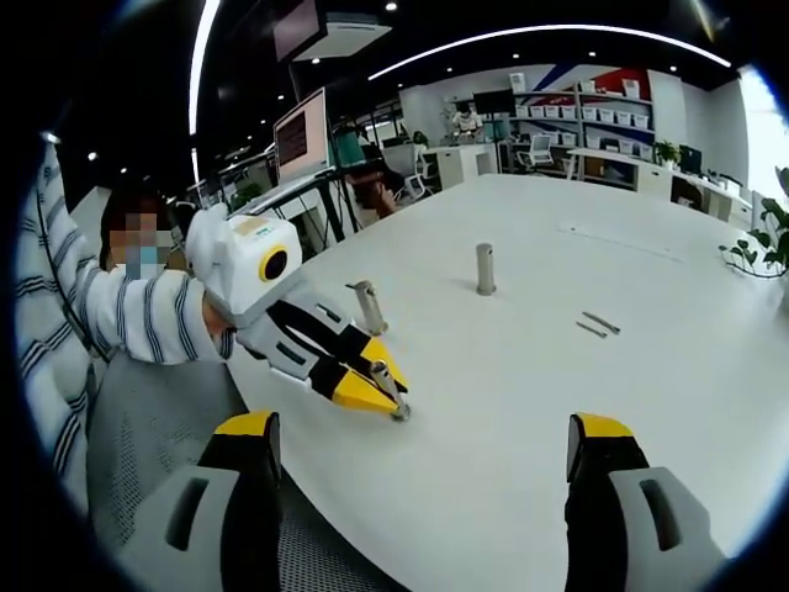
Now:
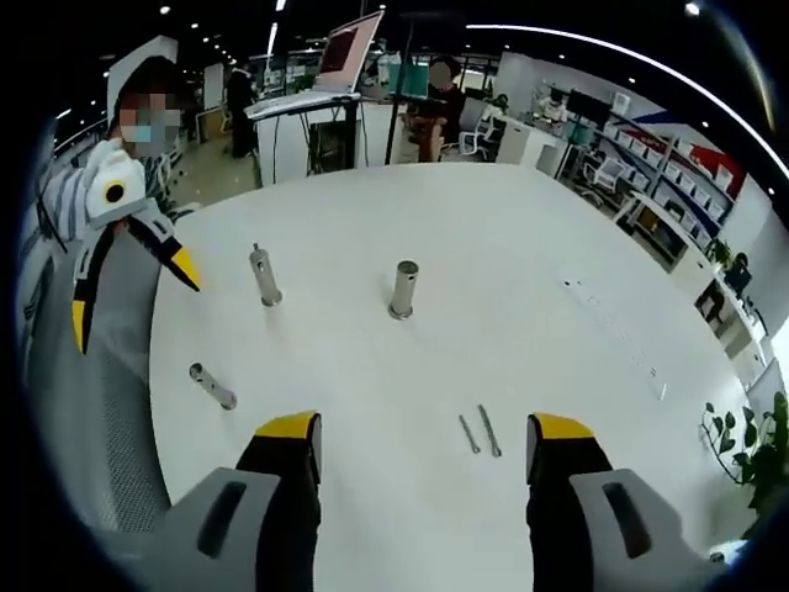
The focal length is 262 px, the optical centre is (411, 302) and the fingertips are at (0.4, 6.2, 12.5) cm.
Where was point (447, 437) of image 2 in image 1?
[580, 337]
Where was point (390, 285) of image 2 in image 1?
[465, 278]
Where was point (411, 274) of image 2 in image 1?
[489, 249]
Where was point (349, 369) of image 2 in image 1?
[483, 337]
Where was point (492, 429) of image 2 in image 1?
[602, 320]
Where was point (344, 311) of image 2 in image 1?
[447, 309]
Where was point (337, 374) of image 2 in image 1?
[477, 345]
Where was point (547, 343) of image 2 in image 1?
[590, 264]
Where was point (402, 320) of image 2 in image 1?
[492, 294]
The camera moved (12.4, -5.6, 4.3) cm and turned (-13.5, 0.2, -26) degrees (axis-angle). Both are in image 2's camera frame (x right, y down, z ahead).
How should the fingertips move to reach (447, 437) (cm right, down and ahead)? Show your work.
Same point in image 1: (580, 337)
Lens distortion: too large to triangulate
Depth ≈ 20.2 cm
Right of the camera ≈ 3.2 cm
Down from the camera ≈ 11.6 cm
From the fingertips = (right, down, depth) − fingertips = (3.2, 11.6, 20.2) − (0.4, 6.2, 12.5) = (2.8, 5.4, 7.7) cm
Is that point where the fingertips would close? no
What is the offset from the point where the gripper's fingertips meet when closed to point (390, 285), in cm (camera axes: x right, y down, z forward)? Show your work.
Same point in image 1: (465, 278)
Lens distortion: small
With the camera's turn undone = (465, 278) rotated by (13.5, -0.2, 26) degrees = (486, 243)
Disparity in x = 486 − 390 = 96 px
Pixels from centre = 486 − 411 = 75 px
Depth = (focal length × move right − pixels from centre × move ahead) ÷ disparity = (262 × 12.4 − 75 × 4.3) ÷ 96 = (3248.8 − 322.5) ÷ 96 = 2926.3 ÷ 96 = 30.5 cm
Right of the camera = (x − centre x) × depth ÷ focal length = (390 − 411) × 30.5 ÷ 262 = -2.4 cm
Down from the camera = (y − centre y) × depth ÷ focal length = (285 − 302) × 30.5 ÷ 262 = -2.0 cm
From the fingertips = (right, down, depth) − fingertips = (-2.4, -2.0, 30.5) − (0.4, 6.2, 12.5) = (-2.8, -8.2, 18.0) cm
Is that point where the fingertips would close? no
